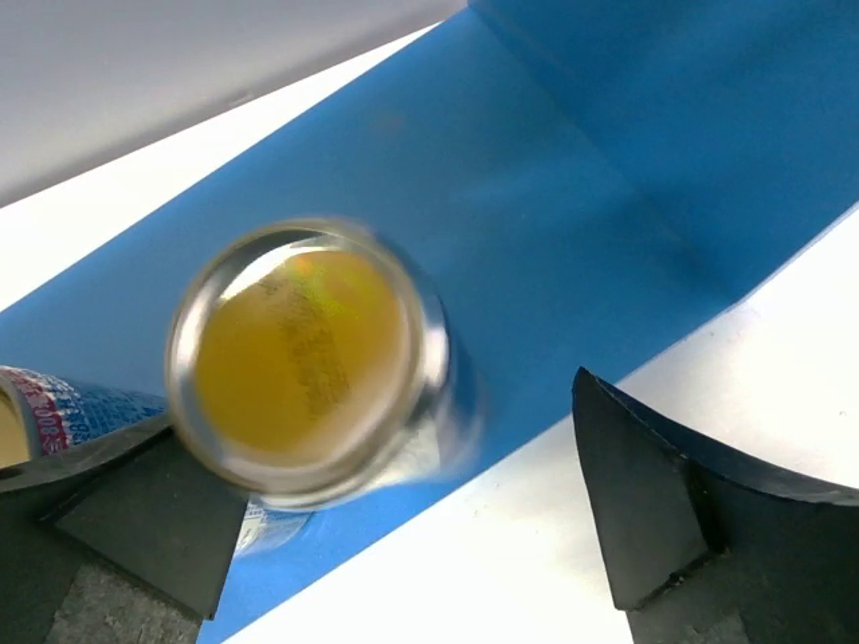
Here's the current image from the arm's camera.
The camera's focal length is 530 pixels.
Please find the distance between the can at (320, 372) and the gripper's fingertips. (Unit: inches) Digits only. 2.5
